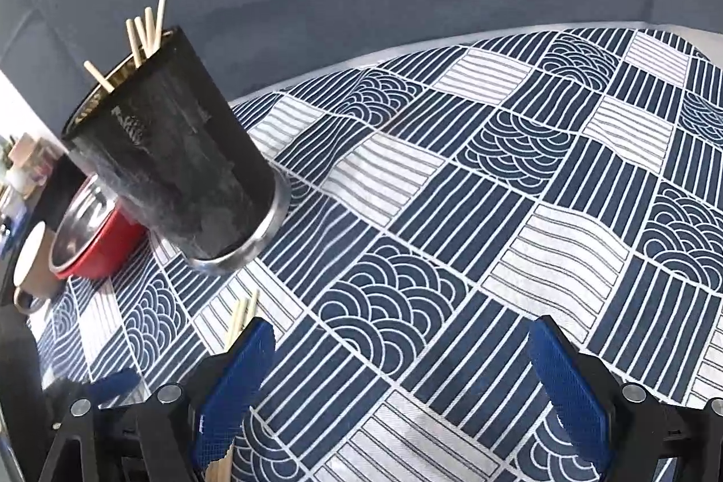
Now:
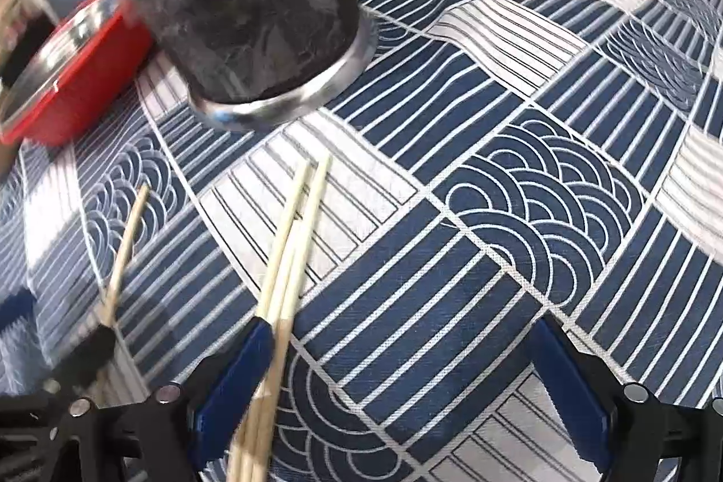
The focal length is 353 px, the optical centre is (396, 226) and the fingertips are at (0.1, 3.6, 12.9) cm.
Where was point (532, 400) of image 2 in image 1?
[371, 433]
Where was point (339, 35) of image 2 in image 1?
[256, 208]
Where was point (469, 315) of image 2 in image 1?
[331, 382]
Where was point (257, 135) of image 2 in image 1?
[223, 278]
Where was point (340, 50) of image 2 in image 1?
[262, 216]
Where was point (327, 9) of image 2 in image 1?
[241, 198]
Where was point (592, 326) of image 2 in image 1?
[413, 387]
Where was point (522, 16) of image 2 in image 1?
[394, 149]
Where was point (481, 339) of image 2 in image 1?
[336, 396]
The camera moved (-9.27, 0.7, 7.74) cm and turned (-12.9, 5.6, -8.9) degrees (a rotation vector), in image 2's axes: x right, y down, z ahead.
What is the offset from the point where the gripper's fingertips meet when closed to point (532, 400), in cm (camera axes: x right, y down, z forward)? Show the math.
Match in image 1: (371, 433)
Lens distortion: too large to triangulate
Depth by eye ≈ 10.7 cm
Right of the camera ≈ 4.8 cm
Down from the camera ≈ 6.1 cm
Offset = (right, down, depth) - fingertips = (4.8, 6.1, 10.7) - (0.1, 3.6, 12.9) = (4.7, 2.5, -2.2) cm
Between the fingers? no
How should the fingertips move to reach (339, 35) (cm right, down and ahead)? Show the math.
Match in image 1: (256, 208)
Lens distortion: large, but it mostly cancels out here
Corrected for the turn = (256, 208) rotated by (12.9, -5.6, 8.9) degrees = (218, 97)
Disparity in x = 218 - 339 = -121 px
Pixels from centre = 218 - 396 = -178 px
Depth = (focal length * move right - pixels from centre * move ahead) / disparity = (353 * (-9.27) - (-178) * 7.74) / (-121) = (-3272.31 - (-1377.72)) / (-121) = -1894.59 / (-121) = 15.7 cm
Right of the camera ≈ -2.8 cm
Down from the camera ≈ -9.6 cm
Offset = (right, down, depth) - fingertips = (-2.8, -9.6, 15.7) - (0.1, 3.6, 12.9) = (-2.9, -13.2, 2.8) cm
Between the fingers? no
